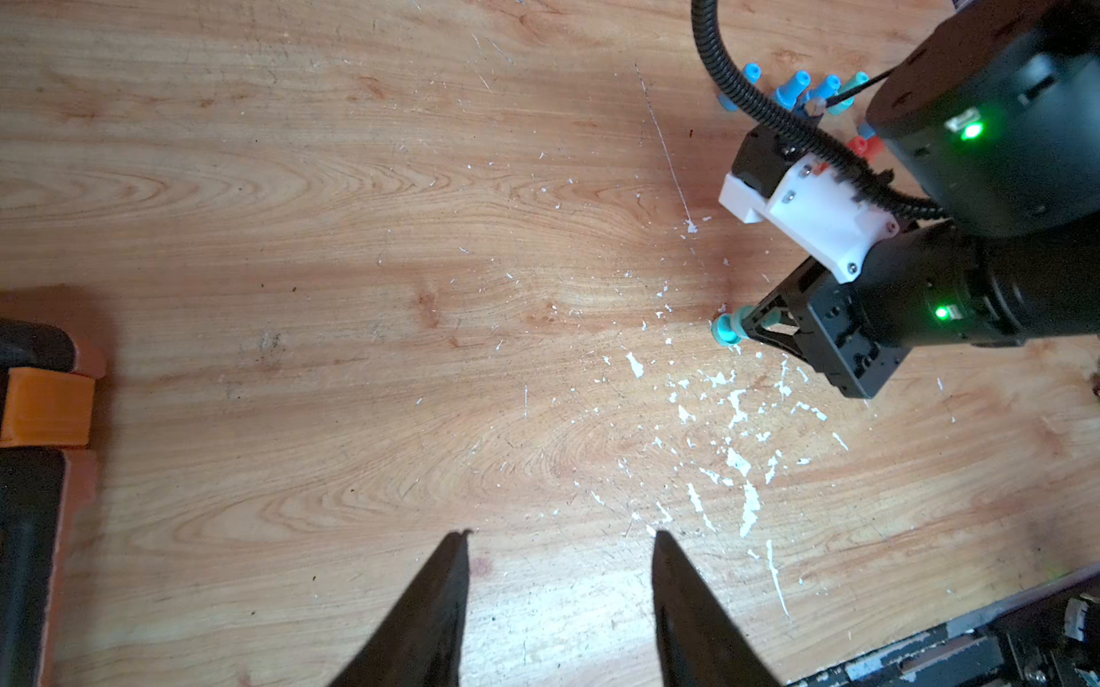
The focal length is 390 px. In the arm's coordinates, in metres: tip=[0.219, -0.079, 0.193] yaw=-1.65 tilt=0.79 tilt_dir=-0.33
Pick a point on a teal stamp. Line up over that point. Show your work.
Teal stamp: at (729, 333)
Going straight down, the gripper lands at: (491, 490)
Error right in the image ≈ 0.195 m
Error up in the image ≈ 0.115 m
Image right, in the arm's axes = (cos(yaw), sin(yaw)) = (cos(-1.65), sin(-1.65)) = (-0.079, -0.997)
Image up, in the arm's axes = (-sin(yaw), cos(yaw)) = (0.997, -0.079)
Move = error right * image right + error up * image up = 0.195 * (-0.079, -0.997) + 0.115 * (0.997, -0.079) = (0.099, -0.204) m
Target = tip + move = (0.219, -0.079) + (0.099, -0.204) = (0.318, -0.283) m
Length of the move = sqrt(0.099^2 + (-0.204)^2) = 0.227 m
Lined up before the move (within 0.02 m)? 0.227 >= 0.02, so no
